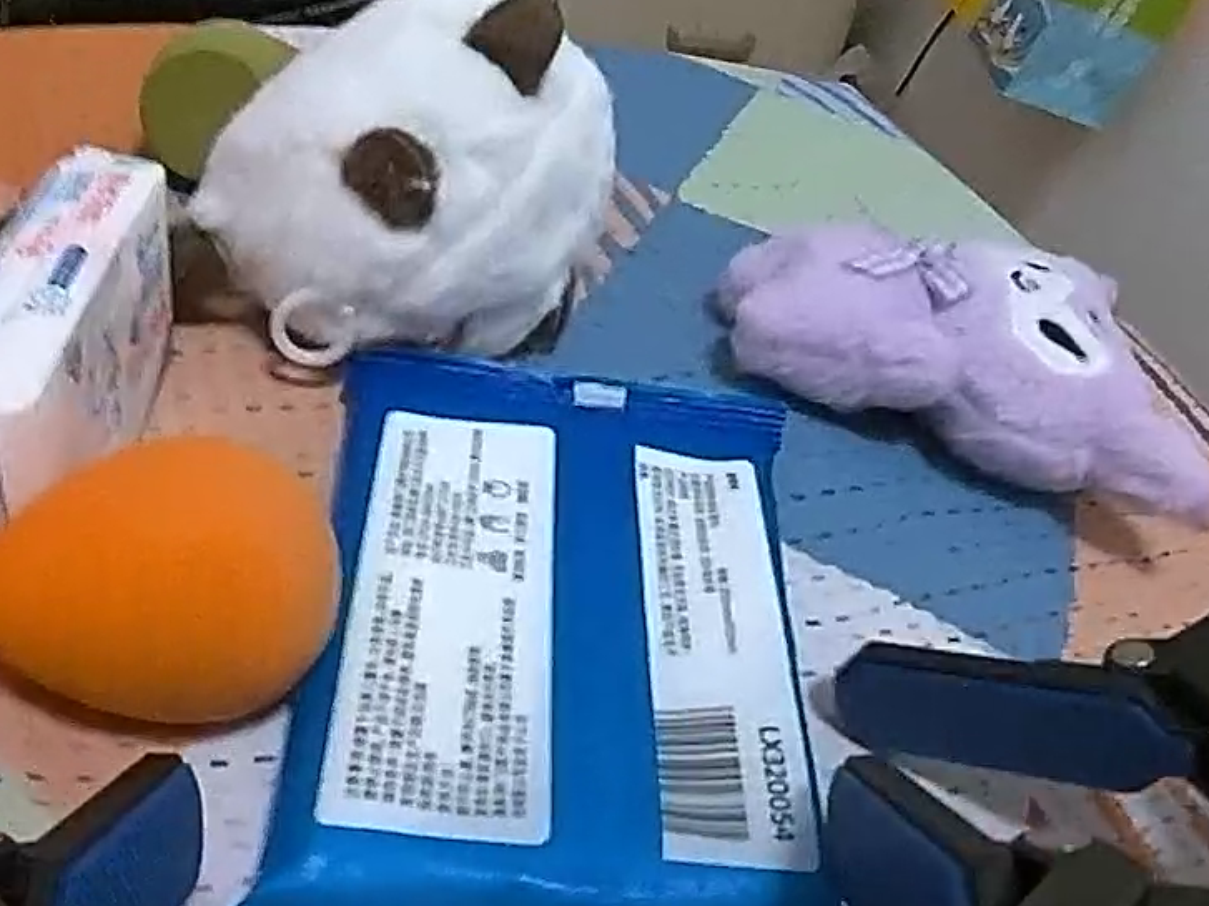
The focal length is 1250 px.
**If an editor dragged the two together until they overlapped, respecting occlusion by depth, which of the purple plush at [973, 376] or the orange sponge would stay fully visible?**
the orange sponge

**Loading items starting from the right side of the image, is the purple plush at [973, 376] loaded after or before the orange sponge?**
before

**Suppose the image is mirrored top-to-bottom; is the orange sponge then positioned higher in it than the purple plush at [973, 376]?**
yes

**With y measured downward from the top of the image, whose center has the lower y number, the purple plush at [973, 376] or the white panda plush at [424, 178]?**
the white panda plush

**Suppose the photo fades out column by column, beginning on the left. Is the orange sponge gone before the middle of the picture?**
yes

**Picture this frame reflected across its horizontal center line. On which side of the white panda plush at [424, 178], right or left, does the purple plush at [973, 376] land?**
right

